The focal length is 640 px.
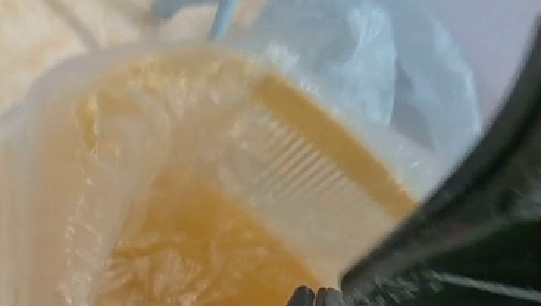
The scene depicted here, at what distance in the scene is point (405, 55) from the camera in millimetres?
589

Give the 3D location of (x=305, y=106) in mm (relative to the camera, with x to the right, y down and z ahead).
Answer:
(18, -23, 332)

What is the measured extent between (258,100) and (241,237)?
0.298 ft

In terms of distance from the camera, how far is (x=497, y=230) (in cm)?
18.6

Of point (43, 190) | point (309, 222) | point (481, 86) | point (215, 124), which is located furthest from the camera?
point (481, 86)

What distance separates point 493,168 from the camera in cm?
19.3

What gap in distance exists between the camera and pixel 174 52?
0.297 m

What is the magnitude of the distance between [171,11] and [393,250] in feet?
1.691

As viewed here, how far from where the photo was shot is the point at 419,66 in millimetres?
592

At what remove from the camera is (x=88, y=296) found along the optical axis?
0.737ft

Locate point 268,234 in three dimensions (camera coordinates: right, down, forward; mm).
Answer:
(-1, 49, 378)

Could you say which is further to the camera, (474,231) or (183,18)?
(183,18)

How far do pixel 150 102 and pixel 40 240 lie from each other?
0.083 meters

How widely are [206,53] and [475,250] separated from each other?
0.165m

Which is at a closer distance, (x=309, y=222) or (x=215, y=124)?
(x=215, y=124)

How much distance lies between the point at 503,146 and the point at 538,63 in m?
0.027

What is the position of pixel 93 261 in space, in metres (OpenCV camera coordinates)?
(-0.063, 0.039, 0.228)

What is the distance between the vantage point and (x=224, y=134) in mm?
329

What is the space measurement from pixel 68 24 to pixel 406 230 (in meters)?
0.516

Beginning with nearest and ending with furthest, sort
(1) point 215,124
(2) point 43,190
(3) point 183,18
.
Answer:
(2) point 43,190 < (1) point 215,124 < (3) point 183,18

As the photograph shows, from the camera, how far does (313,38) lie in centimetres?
57.1

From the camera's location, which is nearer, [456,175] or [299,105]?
[456,175]

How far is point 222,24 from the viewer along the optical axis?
56.7 cm
